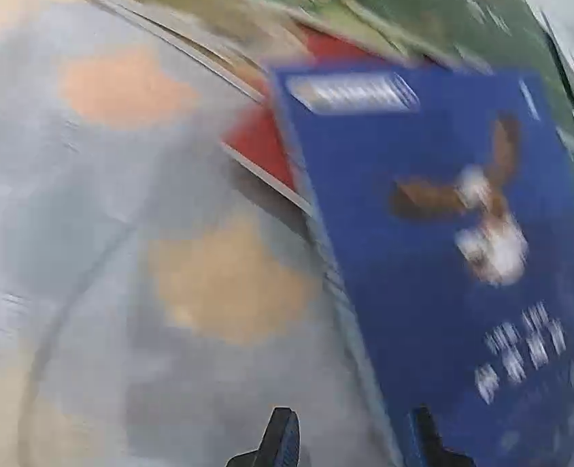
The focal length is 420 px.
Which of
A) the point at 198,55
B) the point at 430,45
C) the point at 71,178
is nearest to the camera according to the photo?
the point at 71,178

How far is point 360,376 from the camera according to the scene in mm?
143

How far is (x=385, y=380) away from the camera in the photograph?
0.131 m

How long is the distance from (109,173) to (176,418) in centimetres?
8.5

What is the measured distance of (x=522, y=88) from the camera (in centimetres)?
19.9

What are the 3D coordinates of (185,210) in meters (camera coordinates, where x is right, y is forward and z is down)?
(-0.035, 0.143, -0.009)

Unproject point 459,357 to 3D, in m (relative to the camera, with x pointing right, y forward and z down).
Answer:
(0.065, 0.143, 0.046)

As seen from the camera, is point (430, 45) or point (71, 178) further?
point (430, 45)

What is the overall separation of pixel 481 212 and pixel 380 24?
0.103 meters

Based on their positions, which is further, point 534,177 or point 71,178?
point 534,177

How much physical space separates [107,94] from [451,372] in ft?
0.556

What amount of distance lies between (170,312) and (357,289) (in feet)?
0.203

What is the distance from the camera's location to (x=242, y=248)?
14.5 centimetres

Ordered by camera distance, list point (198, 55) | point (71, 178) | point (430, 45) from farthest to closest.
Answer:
point (430, 45) > point (198, 55) > point (71, 178)

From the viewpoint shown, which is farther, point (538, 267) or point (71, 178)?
point (538, 267)

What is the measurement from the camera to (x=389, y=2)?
194mm

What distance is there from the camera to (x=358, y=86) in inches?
6.26

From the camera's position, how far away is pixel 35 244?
0.121 meters

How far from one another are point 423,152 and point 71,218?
13.3 cm

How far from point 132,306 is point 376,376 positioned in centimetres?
8.3

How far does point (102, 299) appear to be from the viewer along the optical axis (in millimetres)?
123

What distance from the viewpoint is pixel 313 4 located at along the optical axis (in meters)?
0.182

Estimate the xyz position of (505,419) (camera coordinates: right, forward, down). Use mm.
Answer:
(90, 145, 75)
